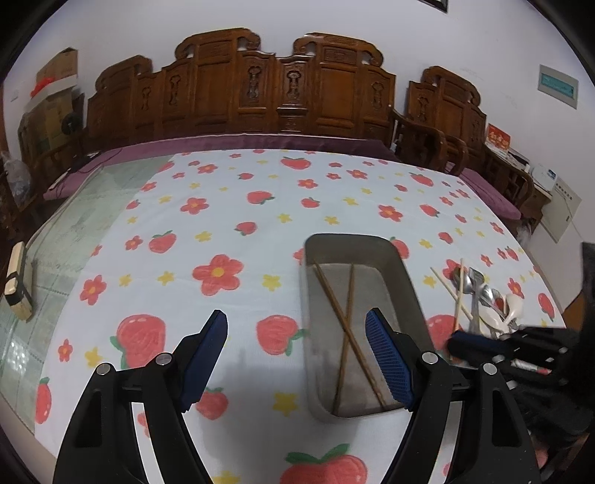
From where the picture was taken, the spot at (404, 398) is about 6.4 cm away.
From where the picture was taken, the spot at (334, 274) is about 30.2 cm away.
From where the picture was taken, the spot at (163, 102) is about 97.7 cm away.
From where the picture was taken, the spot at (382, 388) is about 19.8 cm away.
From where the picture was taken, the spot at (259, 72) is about 95.8 cm away.
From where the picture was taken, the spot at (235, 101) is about 103.5 cm away.
